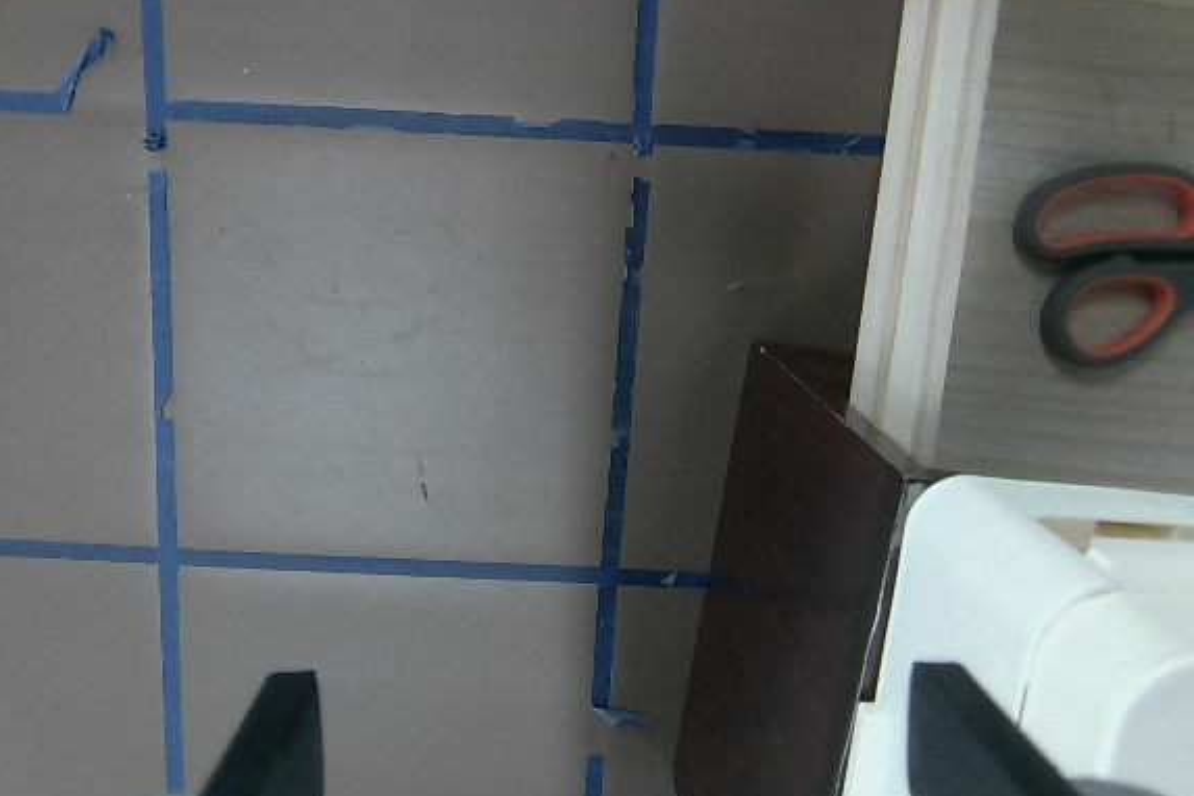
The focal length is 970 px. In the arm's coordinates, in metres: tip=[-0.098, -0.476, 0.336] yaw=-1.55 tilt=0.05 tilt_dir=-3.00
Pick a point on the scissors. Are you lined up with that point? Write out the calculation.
Scissors: pixel (1132, 255)
Spot straight below the gripper: (557, 349)
Gap right in the picture ≈ 0.218 m
Gap up in the picture ≈ 0.051 m
Picture right, in the arm's axes = (cos(yaw), sin(yaw)) = (cos(-1.55), sin(-1.55)) = (0.021, -1.000)
Picture up, in the arm's axes = (-sin(yaw), cos(yaw)) = (1.000, 0.021)
Move = gap right × picture right + gap up × picture up = 0.218 × (0.021, -1.000) + 0.051 × (1.000, 0.021) = (0.056, -0.217) m
New position = tip + move = (-0.098, -0.476) + (0.056, -0.217) = (-0.042, -0.693) m
Length of the move = √(0.056² + (-0.217)²) = 0.224 m
Lined up (within 0.02 m)? 0.224 ≥ 0.02, so no
